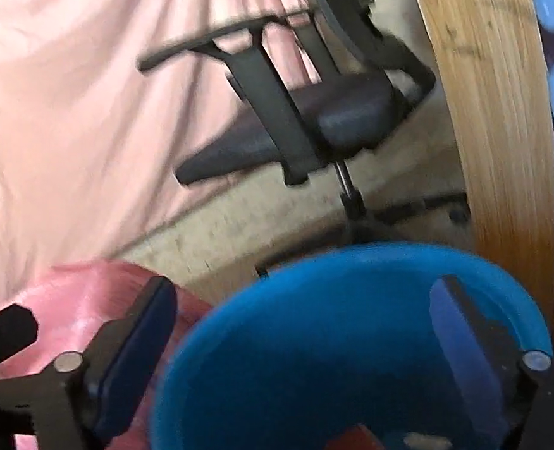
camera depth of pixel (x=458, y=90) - 57.4 centimetres
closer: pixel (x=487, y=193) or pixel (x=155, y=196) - pixel (x=487, y=193)
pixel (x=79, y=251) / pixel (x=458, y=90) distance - 118.5 centimetres
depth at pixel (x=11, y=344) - 12.4 centimetres
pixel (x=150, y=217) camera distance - 121.2 centimetres
